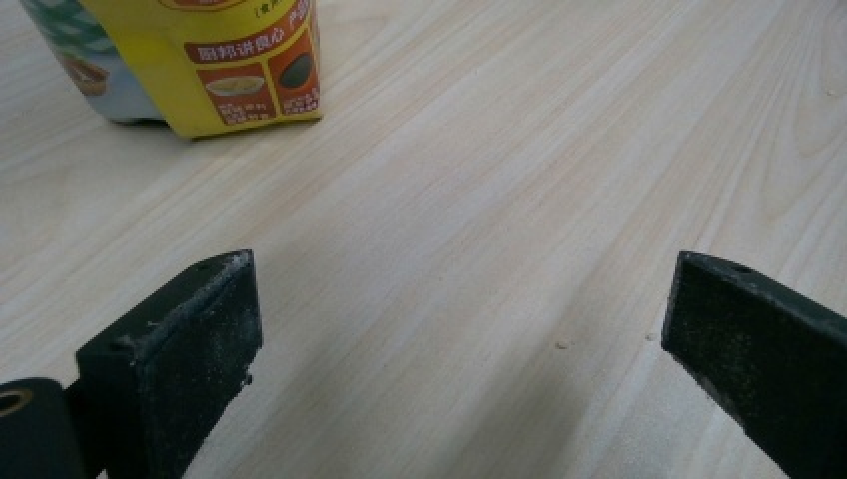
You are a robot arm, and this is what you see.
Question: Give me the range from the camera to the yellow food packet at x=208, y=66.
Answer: around 0.111m

